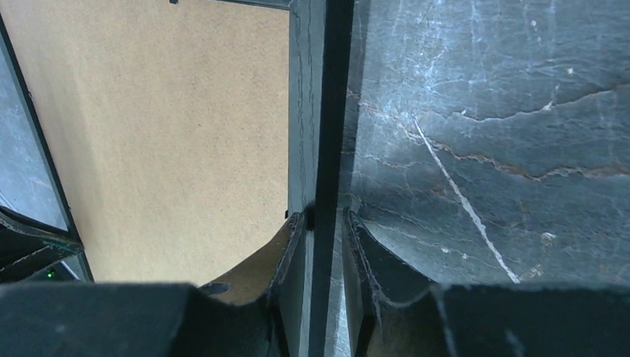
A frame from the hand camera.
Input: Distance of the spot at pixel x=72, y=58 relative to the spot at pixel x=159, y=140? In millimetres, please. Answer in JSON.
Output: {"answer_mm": 103}
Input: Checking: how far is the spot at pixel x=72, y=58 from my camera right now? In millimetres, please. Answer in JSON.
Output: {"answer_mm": 260}
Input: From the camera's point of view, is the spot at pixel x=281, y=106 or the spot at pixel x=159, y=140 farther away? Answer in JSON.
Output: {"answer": "spot at pixel x=159, y=140"}
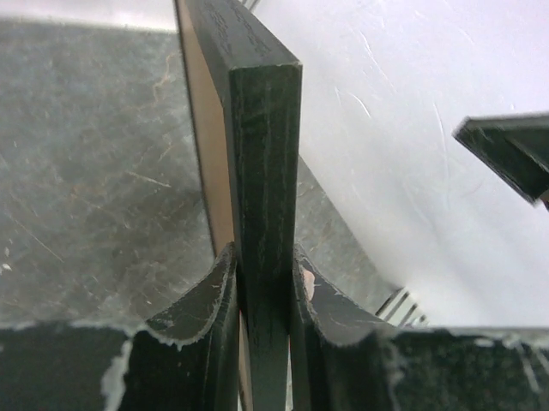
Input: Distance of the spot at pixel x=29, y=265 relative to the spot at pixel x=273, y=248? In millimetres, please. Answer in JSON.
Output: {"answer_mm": 404}
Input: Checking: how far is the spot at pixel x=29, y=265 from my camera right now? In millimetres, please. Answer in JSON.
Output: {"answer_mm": 404}
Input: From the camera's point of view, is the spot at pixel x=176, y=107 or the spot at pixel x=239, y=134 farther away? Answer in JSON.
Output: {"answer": "spot at pixel x=176, y=107"}
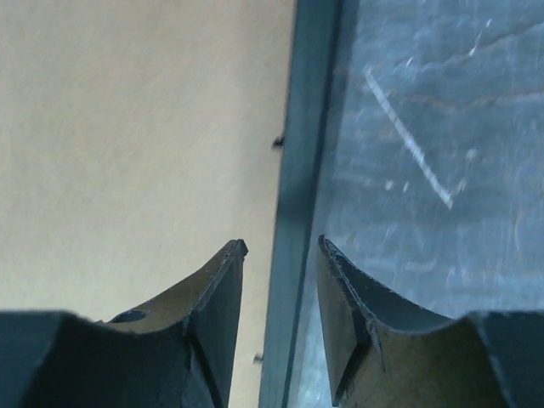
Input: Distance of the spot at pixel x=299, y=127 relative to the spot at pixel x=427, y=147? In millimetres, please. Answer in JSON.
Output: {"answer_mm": 54}
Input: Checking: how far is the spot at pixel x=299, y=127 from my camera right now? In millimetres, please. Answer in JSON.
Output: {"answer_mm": 159}
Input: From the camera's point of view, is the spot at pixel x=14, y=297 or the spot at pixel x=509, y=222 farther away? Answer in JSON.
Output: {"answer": "spot at pixel x=14, y=297"}
